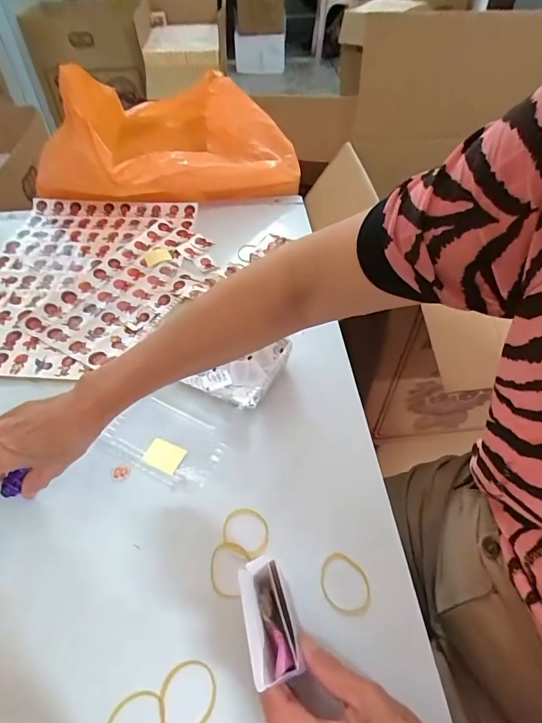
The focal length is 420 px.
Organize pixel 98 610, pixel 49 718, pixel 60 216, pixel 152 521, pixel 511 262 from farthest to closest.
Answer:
1. pixel 60 216
2. pixel 152 521
3. pixel 98 610
4. pixel 49 718
5. pixel 511 262

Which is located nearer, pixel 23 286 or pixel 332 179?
pixel 23 286

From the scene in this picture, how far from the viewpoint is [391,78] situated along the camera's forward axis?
2.611ft

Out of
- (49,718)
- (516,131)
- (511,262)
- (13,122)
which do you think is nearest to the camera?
(516,131)

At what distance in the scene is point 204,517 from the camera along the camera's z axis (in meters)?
0.409

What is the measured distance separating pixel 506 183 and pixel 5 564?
1.577ft

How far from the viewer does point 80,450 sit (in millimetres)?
374

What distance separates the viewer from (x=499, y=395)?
0.271 metres

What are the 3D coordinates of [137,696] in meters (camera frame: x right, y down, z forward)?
(-0.101, 0.253, 0.316)

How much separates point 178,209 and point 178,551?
59.9cm

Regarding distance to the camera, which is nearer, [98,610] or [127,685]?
[127,685]

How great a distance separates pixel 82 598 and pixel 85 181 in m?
0.579

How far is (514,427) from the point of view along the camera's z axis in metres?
0.263

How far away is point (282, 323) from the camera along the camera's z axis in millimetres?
350

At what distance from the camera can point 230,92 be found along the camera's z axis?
0.847m

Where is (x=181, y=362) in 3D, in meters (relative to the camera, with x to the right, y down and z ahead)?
(-0.076, 0.001, 0.359)

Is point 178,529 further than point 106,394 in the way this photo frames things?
Yes

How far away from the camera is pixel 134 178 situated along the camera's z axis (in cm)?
63.7

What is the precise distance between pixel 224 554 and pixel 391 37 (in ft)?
2.767

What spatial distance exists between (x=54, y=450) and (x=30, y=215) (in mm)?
563

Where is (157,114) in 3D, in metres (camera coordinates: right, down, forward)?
(-0.236, -0.511, 0.866)

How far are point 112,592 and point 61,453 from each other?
132mm

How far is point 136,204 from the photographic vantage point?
769 mm
